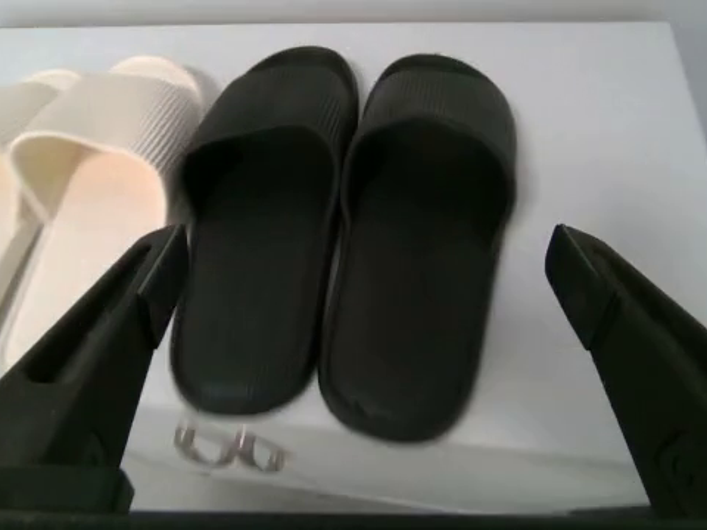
Camera distance of the cream slippers @ (90, 192) in mm?
308
When you look at this photo, can you tell me which of the two, the spot at pixel (46, 414) or the spot at pixel (504, 209), is positioned farther away from the camera that took it?
spot at pixel (504, 209)
What is the true 3D distance from the spot at pixel (466, 345) to the cream slippers @ (90, 192) in mm?
256
depth from camera for the spot at pixel (466, 345)
I need it in mm.
264
